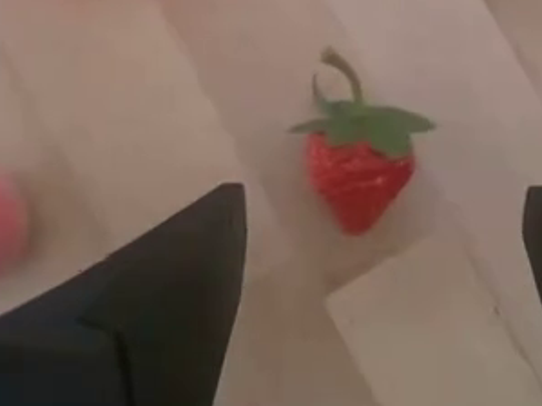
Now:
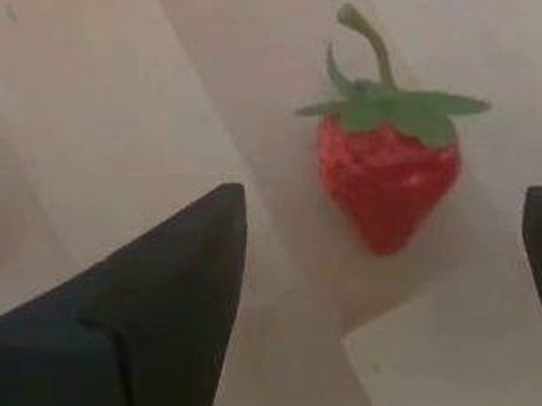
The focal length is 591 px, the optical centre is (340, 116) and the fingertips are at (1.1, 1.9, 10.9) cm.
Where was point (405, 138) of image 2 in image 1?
[374, 152]
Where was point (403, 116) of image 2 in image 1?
[372, 132]
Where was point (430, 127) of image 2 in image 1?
[392, 143]
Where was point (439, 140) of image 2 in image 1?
[399, 154]
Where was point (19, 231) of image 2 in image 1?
[70, 220]
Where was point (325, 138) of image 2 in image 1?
[312, 149]
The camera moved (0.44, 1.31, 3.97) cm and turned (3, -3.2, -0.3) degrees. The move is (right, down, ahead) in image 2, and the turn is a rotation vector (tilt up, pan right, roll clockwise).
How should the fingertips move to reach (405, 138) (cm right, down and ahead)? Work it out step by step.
Same point in image 1: (374, 152)
Lens distortion: small
Corrected for the turn = (374, 152) rotated by (-3, 3.2, 0.3) degrees = (407, 184)
Shift in y = 184 - 138 = 46 px
Pixels from centre = 184 - 116 = 68 px
Depth = (focal length * move down - pixels from centre * move ahead) / shift = (591 * 1.31 - 68 * 3.97) / 46 = (774.21 - 269.96) / 46 = 504.25 / 46 = 11.0 cm
Right of the camera = (x - centre x) * depth / focal length = (405 - 340) * 11.0 / 591 = 1.2 cm
Down from the camera = (y - centre y) * depth / focal length = (138 - 116) * 11.0 / 591 = 0.4 cm
From the fingertips = (right, down, depth) - fingertips = (1.2, 0.4, 11.0) - (1.1, 1.9, 10.9) = (0.1, -1.5, 0.1) cm
Would the fingertips close on that exact spot? maybe
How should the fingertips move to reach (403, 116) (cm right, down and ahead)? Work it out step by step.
Same point in image 1: (372, 132)
Lens distortion: small
Corrected for the turn = (372, 132) rotated by (-3, 3.2, 0.3) degrees = (405, 163)
Shift in y = 163 - 116 = 47 px
Pixels from centre = 163 - 116 = 47 px
Depth = (focal length * move down - pixels from centre * move ahead) / shift = (591 * 1.31 - 47 * 3.97) / 47 = (774.21 - 186.59) / 47 = 587.62 / 47 = 12.5 cm
Right of the camera = (x - centre x) * depth / focal length = (403 - 340) * 12.5 / 591 = 1.3 cm
Down from the camera = (y - centre y) * depth / focal length = (116 - 116) * 12.5 / 591 = 0.0 cm
From the fingertips = (right, down, depth) - fingertips = (1.3, 0.0, 12.5) - (1.1, 1.9, 10.9) = (0.2, -1.9, 1.6) cm
Would the fingertips close on that exact spot? no
